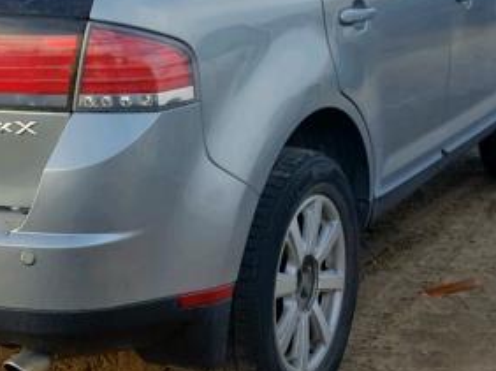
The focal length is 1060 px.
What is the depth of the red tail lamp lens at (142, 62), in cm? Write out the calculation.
Endpoints: (79, 68), (194, 68)
Real span ≈ 27.3 cm
Apparent span = 194 − 79 = 115 px
Distance = focal length × real span / apparent span = 1060 × 27.3 / 115 = 251.6 cm
